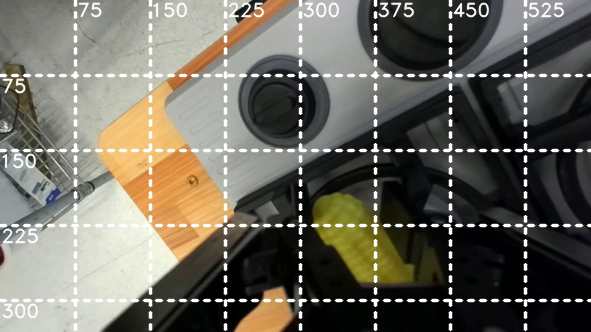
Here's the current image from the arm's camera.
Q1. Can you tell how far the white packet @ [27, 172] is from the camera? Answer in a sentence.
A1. The distance between the lens and the white packet @ [27, 172] is 0.882 m.

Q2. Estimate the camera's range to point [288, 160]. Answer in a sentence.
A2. The camera is separated from point [288, 160] by 0.200 m.

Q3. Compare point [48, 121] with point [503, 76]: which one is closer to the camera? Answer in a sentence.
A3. Between point [48, 121] and point [503, 76], the one that comes first in depth is point [503, 76].

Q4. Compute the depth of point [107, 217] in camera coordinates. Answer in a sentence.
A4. The distance between the camera and point [107, 217] comes out to 1.036 m.

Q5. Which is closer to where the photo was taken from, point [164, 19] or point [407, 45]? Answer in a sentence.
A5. Between point [164, 19] and point [407, 45], the lens is nearest to point [407, 45].

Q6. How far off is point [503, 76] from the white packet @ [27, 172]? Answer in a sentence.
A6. A string stretched from the white packet @ [27, 172] to point [503, 76] would measure 1.058 m.

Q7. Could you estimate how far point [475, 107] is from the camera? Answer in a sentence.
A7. From the lens, point [475, 107] is about 0.164 m away.

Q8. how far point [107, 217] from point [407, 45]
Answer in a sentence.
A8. The actual distance between point [107, 217] and point [407, 45] is close to 1.088 m.

